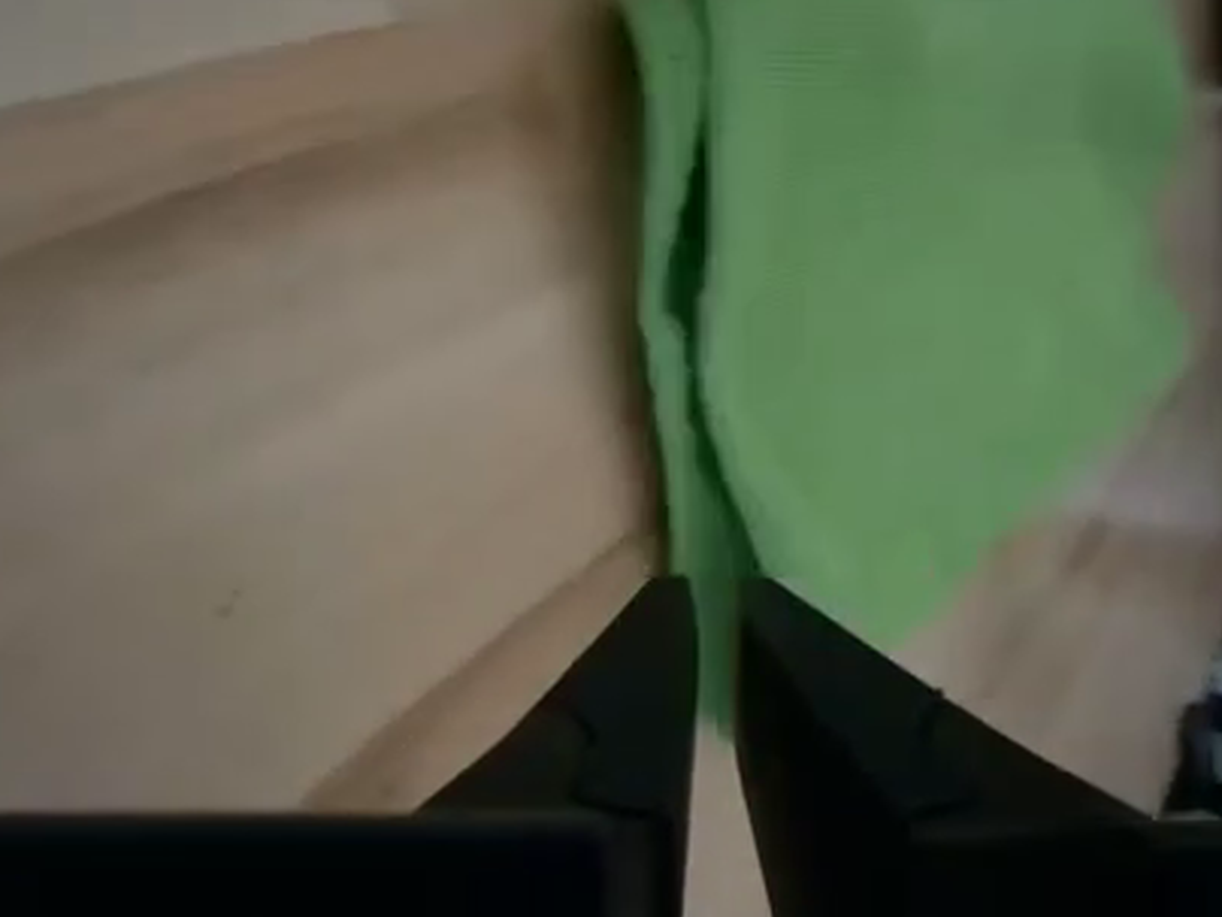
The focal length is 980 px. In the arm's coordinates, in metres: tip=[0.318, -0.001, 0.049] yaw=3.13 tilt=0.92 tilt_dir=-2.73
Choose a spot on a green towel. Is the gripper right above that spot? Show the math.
Green towel: at (911, 86)
Going straight down, the gripper lands at: (395, 578)
Error right in the image ~ 0.142 m
Error up in the image ~ 0.108 m
Image right, in the arm's axes = (cos(yaw), sin(yaw)) = (cos(3.13), sin(3.13)) = (-1.000, 0.012)
Image up, in the arm's axes = (-sin(yaw), cos(yaw)) = (-0.012, -1.000)
Move = error right * image right + error up * image up = 0.142 * (-1.000, 0.012) + 0.108 * (-0.012, -1.000) = (-0.143, -0.106) m
Target = tip + move = (0.318, -0.001) + (-0.143, -0.106) = (0.175, -0.107) m
Distance to move = sqrt((-0.143)**2 + (-0.106)**2) = 0.178 m
Lined up (within 0.02 m)? 0.178 >= 0.02, so no
